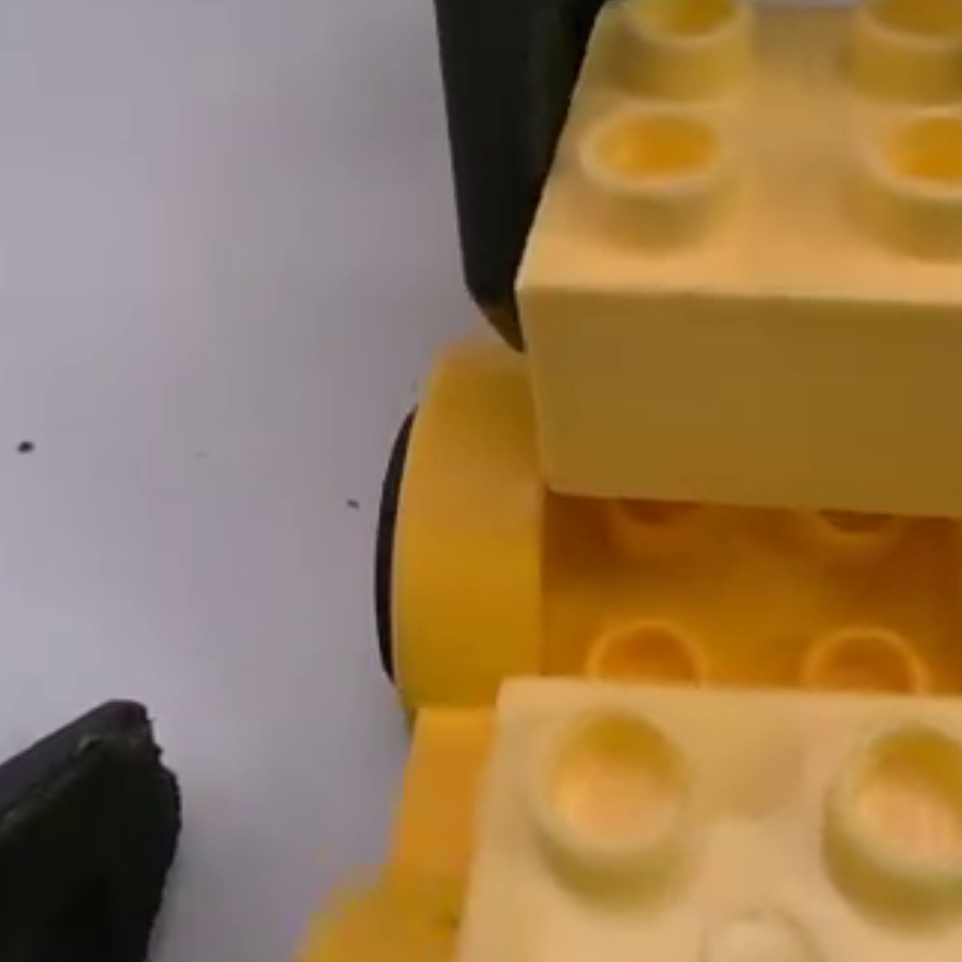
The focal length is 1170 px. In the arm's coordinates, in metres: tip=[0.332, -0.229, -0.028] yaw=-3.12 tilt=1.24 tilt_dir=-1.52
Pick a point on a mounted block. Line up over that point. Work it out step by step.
Mounted block: pixel (754, 817)
Where the gripper would land: (650, 772)
Offset right in the picture: about 0.009 m
Offset up in the picture: about -0.015 m
Picture right, in the arm's axes = (cos(yaw), sin(yaw)) = (cos(-3.12), sin(-3.12)) = (-1.000, -0.022)
Picture up, in the arm's axes = (-sin(yaw), cos(yaw)) = (0.022, -1.000)
Move = offset right * picture right + offset up * picture up = 0.009 * (-1.000, -0.022) + (-0.015) * (0.022, -1.000) = (-0.009, 0.015) m
New position = tip + move = (0.332, -0.229) + (-0.009, 0.015) = (0.323, -0.214) m
Distance to move = sqrt((-0.009)^2 + 0.015^2) = 0.017 m
Lined up before moving (within 0.02 m)? 0.017 < 0.02, so yes
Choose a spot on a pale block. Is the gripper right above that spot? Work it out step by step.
Pale block: pixel (802, 413)
Where the gripper would land: (650, 772)
Offset right in the picture: about 0.013 m
Offset up in the picture: about 0.007 m
Picture right, in the arm's axes = (cos(yaw), sin(yaw)) = (cos(-3.12), sin(-3.12)) = (-1.000, -0.022)
Picture up, in the arm's axes = (-sin(yaw), cos(yaw)) = (0.022, -1.000)
Move = offset right * picture right + offset up * picture up = 0.013 * (-1.000, -0.022) + 0.007 * (0.022, -1.000) = (-0.013, -0.007) m
New position = tip + move = (0.332, -0.229) + (-0.013, -0.007) = (0.319, -0.236) m
Distance to move = sqrt((-0.013)^2 + (-0.007)^2) = 0.015 m
Lined up (within 0.02 m)? 0.015 < 0.02, so yes
